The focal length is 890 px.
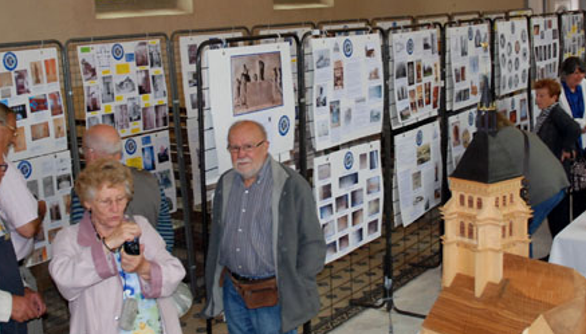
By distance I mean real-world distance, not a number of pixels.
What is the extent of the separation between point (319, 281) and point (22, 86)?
9.67 ft

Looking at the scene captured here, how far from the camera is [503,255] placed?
2876mm

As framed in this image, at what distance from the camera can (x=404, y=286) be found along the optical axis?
6943mm

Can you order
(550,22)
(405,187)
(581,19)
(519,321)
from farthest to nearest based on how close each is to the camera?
(581,19), (550,22), (405,187), (519,321)

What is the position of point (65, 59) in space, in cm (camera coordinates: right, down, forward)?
(-145, -68, 563)

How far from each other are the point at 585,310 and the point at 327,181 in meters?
2.68

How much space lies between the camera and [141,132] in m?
6.07

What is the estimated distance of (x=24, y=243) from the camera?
4.18 metres

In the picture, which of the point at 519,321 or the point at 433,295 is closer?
the point at 519,321

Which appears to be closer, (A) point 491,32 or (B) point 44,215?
(B) point 44,215

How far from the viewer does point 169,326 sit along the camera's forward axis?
3.57 meters

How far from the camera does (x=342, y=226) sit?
5.45 m

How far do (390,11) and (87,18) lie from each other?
22.2 ft

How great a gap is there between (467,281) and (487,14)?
31.4ft

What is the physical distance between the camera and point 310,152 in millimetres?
5393

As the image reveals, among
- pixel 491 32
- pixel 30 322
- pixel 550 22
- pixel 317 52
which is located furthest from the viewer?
pixel 550 22

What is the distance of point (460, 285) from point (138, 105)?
361cm

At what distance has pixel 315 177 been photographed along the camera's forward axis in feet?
16.9

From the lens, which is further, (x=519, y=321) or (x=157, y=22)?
(x=157, y=22)

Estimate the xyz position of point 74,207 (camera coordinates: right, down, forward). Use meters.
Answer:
(-0.99, 0.18, 4.02)

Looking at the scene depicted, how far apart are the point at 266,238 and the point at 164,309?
640 mm

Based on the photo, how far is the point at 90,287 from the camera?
340cm

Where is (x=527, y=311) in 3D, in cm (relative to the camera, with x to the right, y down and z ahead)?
(71, 44, 268)
